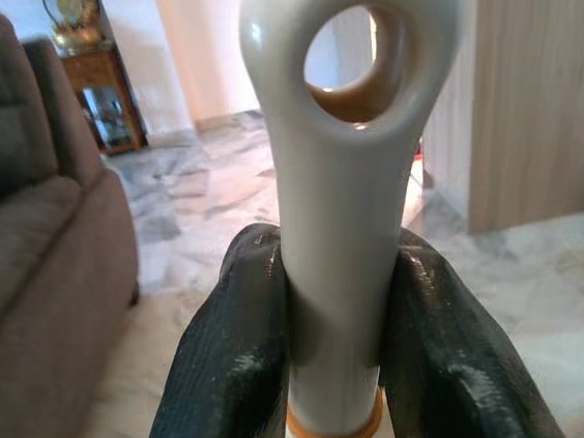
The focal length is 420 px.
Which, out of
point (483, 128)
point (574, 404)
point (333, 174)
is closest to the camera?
point (333, 174)

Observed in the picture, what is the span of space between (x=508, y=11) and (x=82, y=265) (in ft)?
4.075

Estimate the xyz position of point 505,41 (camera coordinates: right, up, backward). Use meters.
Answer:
(0.578, 0.479, -1.119)

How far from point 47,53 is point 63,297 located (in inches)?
23.94

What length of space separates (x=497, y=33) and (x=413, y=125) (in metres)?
1.266

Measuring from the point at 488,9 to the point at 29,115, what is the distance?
45.36 inches

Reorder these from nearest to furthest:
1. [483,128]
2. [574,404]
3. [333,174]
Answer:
[333,174]
[574,404]
[483,128]

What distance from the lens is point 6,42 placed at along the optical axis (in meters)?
0.919

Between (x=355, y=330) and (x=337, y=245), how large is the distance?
0.019 metres

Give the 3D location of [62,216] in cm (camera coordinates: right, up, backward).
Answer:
(-51.7, 0.5, -95.8)

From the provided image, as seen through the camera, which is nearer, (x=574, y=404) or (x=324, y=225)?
(x=324, y=225)

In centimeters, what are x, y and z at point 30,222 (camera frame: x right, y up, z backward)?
(-54.6, -0.6, -88.8)

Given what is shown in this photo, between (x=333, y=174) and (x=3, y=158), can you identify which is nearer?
(x=333, y=174)

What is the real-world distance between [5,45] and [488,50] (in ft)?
3.847

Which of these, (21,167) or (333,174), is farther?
(21,167)

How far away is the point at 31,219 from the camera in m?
0.893

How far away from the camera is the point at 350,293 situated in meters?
0.070

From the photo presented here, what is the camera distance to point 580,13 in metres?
1.097

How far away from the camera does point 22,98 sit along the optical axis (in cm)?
94.3

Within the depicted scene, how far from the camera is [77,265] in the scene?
0.969 m

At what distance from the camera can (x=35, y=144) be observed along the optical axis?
972 mm

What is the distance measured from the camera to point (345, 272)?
68 mm

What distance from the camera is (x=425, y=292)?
7.0 cm
